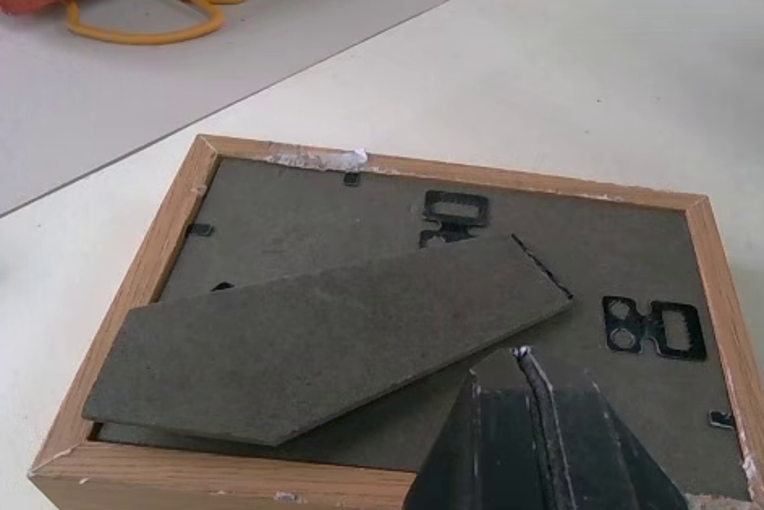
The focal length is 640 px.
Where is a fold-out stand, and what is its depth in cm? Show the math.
Position in the image: (321, 345)
Edge pixels: (88, 399), (572, 304)
Apparent size = sqrt((572 - 88)^2 + (399 - 304)^2) = 493 px
Real size ≈ 11.5 cm
Depth = focal length * real size / apparent size = 640 * 11.5 / 493 = 14.9 cm
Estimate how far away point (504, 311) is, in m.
0.164
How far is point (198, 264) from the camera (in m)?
0.168
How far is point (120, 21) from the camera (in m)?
0.271
